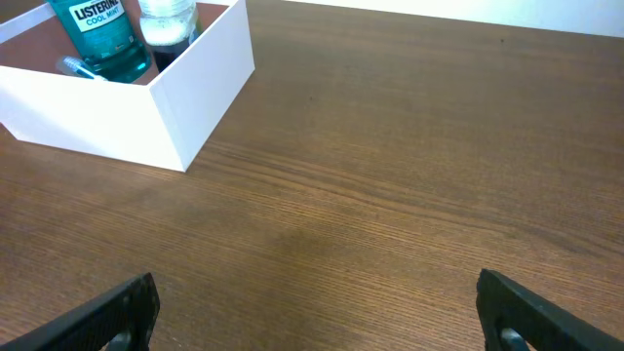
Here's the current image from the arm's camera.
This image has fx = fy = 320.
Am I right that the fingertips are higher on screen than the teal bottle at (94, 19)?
No.

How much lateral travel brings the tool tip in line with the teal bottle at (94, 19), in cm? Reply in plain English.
Best guess: 22.9 cm left.

